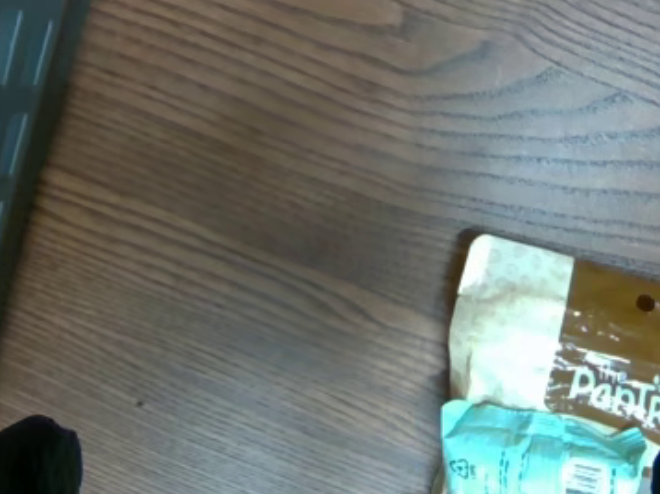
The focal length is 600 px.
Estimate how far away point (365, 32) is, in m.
0.258
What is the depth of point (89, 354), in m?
0.293
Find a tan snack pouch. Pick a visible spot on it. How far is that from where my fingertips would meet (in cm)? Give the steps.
Where the fingertips would meet: at (352, 453), depth ≈ 9.5 cm
Tan snack pouch: at (600, 343), depth ≈ 24.3 cm
Forward = object depth - fingertip depth = 24.3 - 9.5 = 14.8 cm
Right of the fingertips ≈ 9.9 cm
Down from the fingertips ≈ 0.8 cm
Straight-line distance = sqrt(forward^2 + right^2 + down^2) = sqrt(14.8^2 + 9.9^2 + 0.8^2) = 17.8 cm
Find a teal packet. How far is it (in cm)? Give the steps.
Pixel: (542, 472)
Edge pixels: (447, 485), (635, 492)
Apparent size = sqrt((635 - 447)^2 + (492 - 485)^2) = 188 px
Actual size ≈ 7.4 cm
Depth = focal length * actual size / apparent size = 600 * 7.4 / 188 = 23.6 cm
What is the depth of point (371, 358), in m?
0.283
